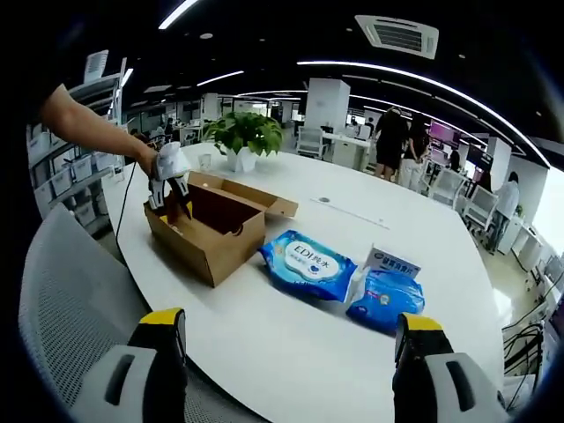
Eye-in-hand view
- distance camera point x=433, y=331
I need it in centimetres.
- 6.5 centimetres.
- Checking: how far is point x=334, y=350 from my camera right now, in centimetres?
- 22.8 centimetres.
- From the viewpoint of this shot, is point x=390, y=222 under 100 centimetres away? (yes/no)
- Yes.
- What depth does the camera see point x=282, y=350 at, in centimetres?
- 22.6 centimetres.
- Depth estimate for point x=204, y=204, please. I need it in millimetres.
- 461 millimetres.
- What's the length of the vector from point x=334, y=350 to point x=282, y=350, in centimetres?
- 7.7 centimetres.
